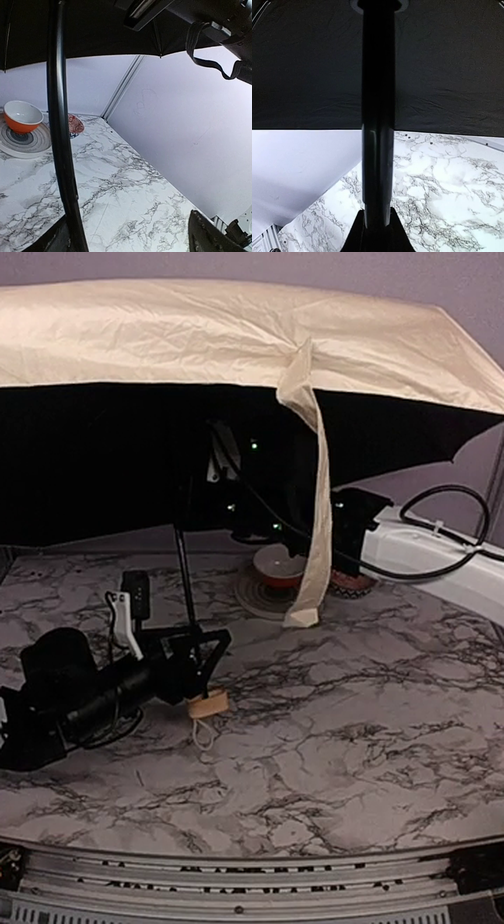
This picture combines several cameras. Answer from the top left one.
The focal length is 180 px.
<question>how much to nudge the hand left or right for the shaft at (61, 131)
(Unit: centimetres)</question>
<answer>left by 2.9 centimetres</answer>
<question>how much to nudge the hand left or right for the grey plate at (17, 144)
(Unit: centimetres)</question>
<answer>left by 28.6 centimetres</answer>
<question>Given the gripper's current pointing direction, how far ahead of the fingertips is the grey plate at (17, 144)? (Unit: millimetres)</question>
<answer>269 millimetres</answer>
